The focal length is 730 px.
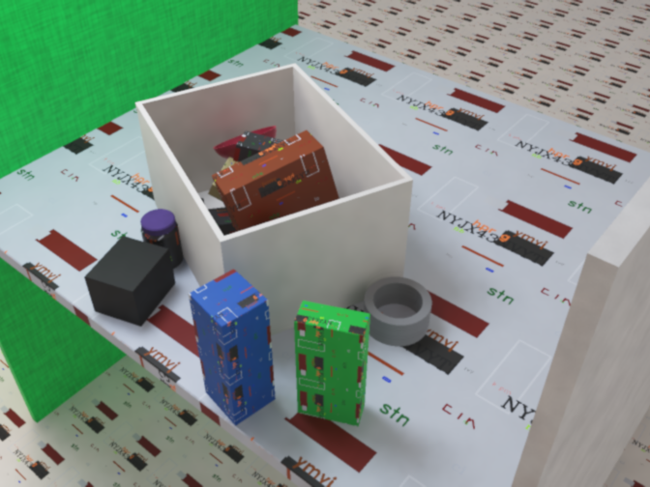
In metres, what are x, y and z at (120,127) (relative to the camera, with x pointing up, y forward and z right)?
(0.254, 1.571, -0.445)

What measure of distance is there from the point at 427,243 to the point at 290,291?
12.50 inches

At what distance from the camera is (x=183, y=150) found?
131.6cm

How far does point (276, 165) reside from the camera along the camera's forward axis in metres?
1.059

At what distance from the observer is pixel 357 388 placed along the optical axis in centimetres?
94.6

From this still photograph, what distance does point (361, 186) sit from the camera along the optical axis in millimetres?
1211

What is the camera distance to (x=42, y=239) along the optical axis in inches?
50.97

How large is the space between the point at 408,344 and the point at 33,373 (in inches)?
41.24

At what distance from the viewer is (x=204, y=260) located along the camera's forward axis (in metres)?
1.097

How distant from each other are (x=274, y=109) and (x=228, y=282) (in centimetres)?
52.9

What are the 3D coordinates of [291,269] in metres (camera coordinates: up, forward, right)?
(-0.037, 1.055, -0.049)

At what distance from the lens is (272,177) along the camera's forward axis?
1055 mm

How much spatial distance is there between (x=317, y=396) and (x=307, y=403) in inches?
1.02

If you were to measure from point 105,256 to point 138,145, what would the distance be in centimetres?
44.0

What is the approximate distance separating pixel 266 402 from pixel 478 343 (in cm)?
33.8

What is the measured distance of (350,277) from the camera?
1.130 m

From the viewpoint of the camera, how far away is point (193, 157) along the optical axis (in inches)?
52.63

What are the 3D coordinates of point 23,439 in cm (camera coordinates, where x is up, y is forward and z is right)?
(-48.5, 178.1, -74.6)
